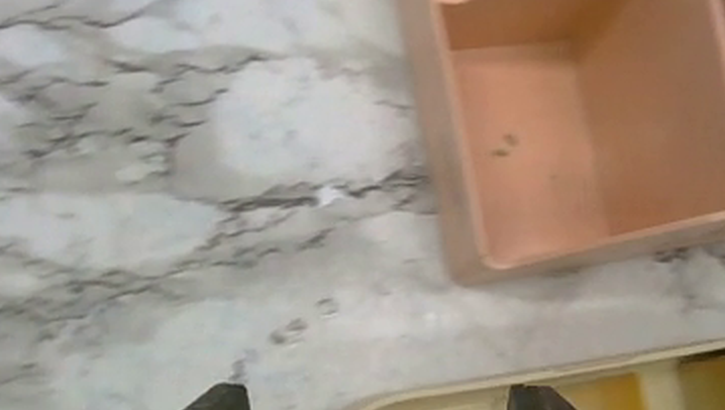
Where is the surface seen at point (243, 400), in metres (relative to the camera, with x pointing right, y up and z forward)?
(-0.019, -0.032, 0.141)

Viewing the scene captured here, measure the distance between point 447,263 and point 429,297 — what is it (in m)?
0.01

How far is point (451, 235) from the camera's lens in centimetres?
28.6

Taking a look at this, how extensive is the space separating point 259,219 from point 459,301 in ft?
0.24

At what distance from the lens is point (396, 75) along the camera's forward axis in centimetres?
30.8

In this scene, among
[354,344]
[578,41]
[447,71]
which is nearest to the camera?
[447,71]

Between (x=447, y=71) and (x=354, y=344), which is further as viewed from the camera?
(x=354, y=344)

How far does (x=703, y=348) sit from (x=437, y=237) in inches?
3.71

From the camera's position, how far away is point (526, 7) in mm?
284

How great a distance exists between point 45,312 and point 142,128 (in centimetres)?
6.6

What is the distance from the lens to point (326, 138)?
30.0cm

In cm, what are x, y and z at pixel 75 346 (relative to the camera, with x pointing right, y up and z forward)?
(-8.9, -4.4, 27.4)

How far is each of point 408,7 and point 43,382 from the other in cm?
16.7

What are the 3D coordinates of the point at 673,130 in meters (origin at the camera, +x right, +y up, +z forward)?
(0.092, 0.022, 0.256)

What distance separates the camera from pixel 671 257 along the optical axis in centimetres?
31.0

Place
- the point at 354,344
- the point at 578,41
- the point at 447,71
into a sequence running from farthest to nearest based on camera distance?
the point at 578,41
the point at 354,344
the point at 447,71

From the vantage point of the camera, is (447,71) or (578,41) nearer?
(447,71)

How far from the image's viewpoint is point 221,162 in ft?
0.96

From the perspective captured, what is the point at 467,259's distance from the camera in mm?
271

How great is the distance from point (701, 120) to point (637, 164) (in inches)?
1.61

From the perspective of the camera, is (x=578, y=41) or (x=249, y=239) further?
(x=578, y=41)

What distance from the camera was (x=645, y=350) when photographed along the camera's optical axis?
301mm

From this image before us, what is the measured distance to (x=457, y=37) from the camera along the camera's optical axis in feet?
0.98
